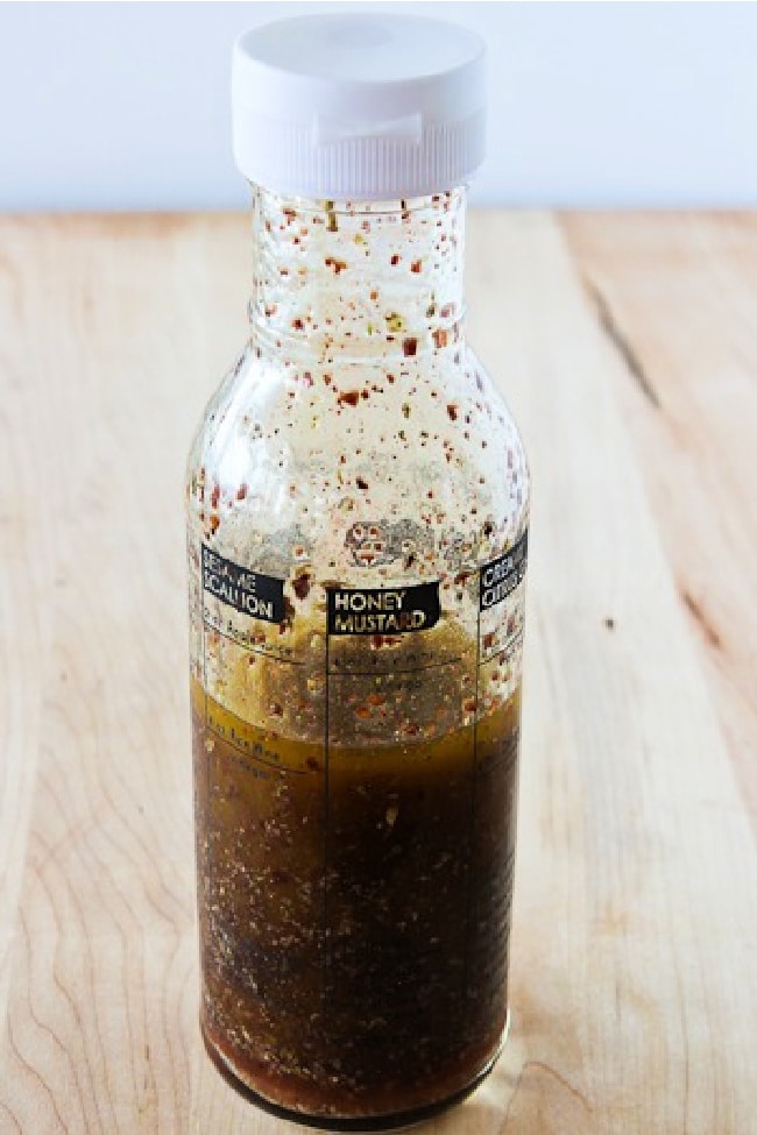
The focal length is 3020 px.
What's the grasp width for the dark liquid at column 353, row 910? 6.0 cm
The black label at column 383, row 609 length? 2.0 cm end to end.
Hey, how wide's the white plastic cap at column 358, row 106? Probably around 4.3 cm.
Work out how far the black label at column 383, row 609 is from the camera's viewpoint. 55.4 cm or so.
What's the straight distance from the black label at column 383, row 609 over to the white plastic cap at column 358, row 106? I get 9.4 cm.
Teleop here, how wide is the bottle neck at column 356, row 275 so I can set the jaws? Something like 3.7 cm.
